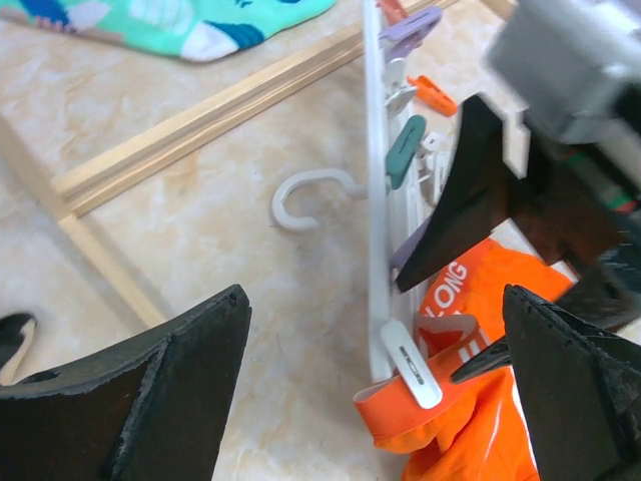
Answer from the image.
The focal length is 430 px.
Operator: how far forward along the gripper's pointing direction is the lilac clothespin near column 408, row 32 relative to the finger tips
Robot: approx. 11.4 inches
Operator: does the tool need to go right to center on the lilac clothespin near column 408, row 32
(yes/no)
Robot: yes
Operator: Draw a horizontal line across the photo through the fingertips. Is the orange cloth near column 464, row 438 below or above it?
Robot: below
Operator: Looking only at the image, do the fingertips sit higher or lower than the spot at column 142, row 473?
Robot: higher
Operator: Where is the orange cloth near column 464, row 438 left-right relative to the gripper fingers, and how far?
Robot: right by 2.2 inches
